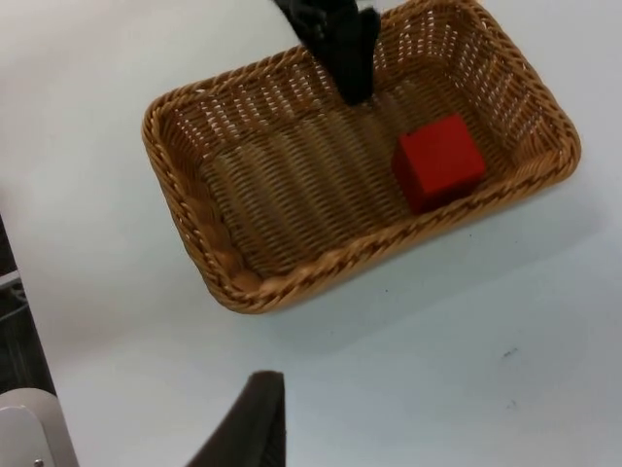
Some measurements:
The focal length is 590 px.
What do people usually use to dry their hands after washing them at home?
A towel
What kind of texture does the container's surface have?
A woven wicker texture
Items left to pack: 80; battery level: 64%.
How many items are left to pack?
80 items
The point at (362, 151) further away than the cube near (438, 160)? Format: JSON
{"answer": true}
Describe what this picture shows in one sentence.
A brown wicker basket with a red block inside sits on a white surface, with dark gripper fingers reaching into view.
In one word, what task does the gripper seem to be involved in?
Sorting
